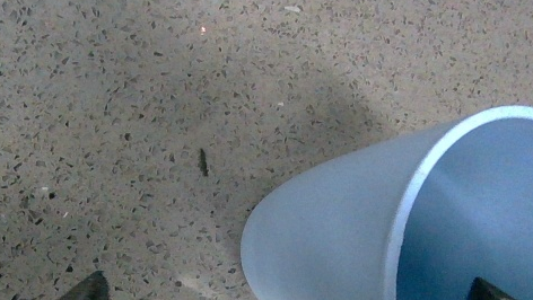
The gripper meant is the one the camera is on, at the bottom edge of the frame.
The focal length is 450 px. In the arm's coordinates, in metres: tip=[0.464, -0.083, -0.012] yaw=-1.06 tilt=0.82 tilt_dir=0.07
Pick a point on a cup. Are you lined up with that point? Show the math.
Cup: pixel (367, 270)
Spot straight below the gripper: (287, 289)
Gap right in the picture: about 0.005 m
Gap up in the picture: about 0.003 m
Picture right, in the arm's axes = (cos(yaw), sin(yaw)) = (cos(-1.06), sin(-1.06)) = (0.489, -0.872)
Picture up, in the arm's axes = (-sin(yaw), cos(yaw)) = (0.872, 0.489)
Move = gap right * picture right + gap up * picture up = 0.005 * (0.489, -0.872) + 0.003 * (0.872, 0.489) = (0.005, -0.003) m
Target = tip + move = (0.464, -0.083) + (0.005, -0.003) = (0.469, -0.086) m
Length of the move = sqrt(0.005^2 + (-0.003)^2) = 0.006 m
Lined up (within 0.02 m)? 0.006 < 0.02, so yes
